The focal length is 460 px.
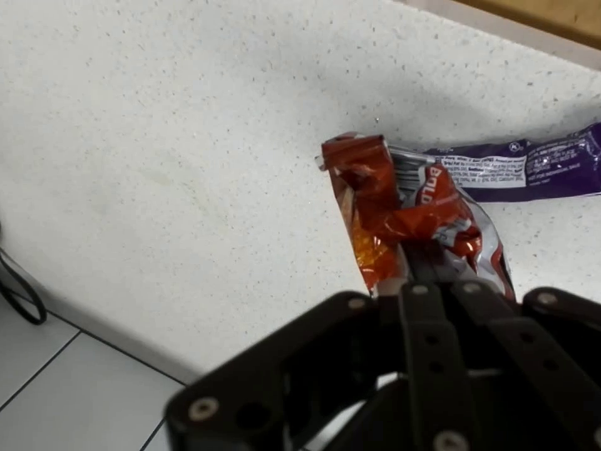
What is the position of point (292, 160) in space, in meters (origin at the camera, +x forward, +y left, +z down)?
(0.354, 0.006, -0.050)

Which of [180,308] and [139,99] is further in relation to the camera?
[180,308]

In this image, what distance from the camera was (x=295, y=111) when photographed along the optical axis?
1.073ft

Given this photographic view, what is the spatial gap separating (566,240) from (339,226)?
165 millimetres

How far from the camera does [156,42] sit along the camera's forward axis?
348 mm

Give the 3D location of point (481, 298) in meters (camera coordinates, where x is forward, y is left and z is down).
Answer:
(0.120, -0.049, 0.020)

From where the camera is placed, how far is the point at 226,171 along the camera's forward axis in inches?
15.54

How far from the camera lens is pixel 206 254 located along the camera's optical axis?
0.475 metres

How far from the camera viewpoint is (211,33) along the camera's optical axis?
321 millimetres

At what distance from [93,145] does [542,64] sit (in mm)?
393

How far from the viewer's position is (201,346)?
596 millimetres

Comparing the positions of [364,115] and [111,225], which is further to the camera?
[111,225]

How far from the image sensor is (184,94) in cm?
36.6

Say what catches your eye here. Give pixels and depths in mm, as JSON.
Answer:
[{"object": "crumpled red bag", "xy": [370, 188], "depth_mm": 175}]

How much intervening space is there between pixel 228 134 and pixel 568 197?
0.249 m

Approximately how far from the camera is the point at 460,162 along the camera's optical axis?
273 mm

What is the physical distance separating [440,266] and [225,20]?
0.802 feet

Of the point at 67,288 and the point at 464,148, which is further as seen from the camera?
the point at 67,288
